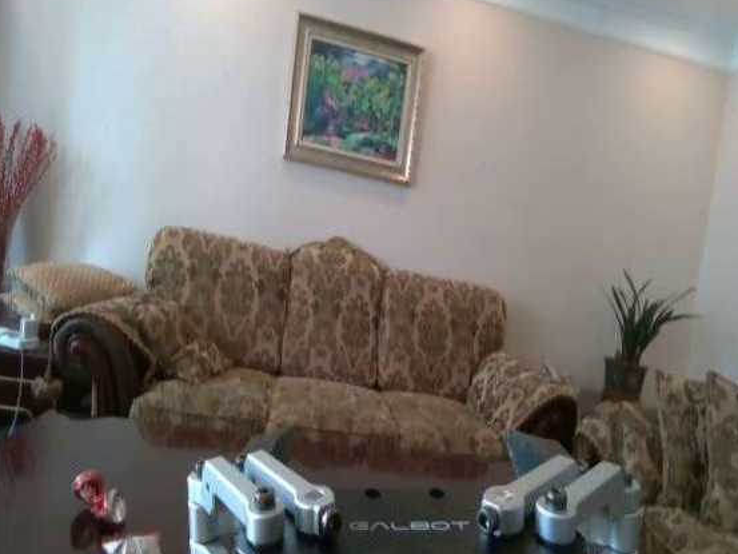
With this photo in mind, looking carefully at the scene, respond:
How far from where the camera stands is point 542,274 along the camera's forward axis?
2898mm

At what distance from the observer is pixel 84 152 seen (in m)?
2.507

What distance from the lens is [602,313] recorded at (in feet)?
9.719

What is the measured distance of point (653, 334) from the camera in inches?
105.30

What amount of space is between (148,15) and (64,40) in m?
0.467

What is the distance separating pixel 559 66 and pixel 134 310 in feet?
8.926

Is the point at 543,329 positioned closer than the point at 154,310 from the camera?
No

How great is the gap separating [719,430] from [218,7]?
2863mm

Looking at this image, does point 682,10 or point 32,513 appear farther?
point 682,10

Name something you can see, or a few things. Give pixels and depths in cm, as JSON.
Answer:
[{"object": "red scrap", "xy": [95, 494], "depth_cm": 87.4}]

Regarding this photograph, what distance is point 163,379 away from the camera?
6.131 ft

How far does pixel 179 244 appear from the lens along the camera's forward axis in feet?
7.597

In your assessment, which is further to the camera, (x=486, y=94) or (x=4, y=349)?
(x=486, y=94)

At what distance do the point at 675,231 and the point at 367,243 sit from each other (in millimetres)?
2180

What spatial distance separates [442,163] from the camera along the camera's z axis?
9.137ft

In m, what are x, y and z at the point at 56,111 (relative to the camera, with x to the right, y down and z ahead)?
(-1.758, -0.698, 2.478)

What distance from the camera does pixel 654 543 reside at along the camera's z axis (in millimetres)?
1466

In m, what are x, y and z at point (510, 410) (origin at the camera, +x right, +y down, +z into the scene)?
(0.661, 0.465, 1.996)
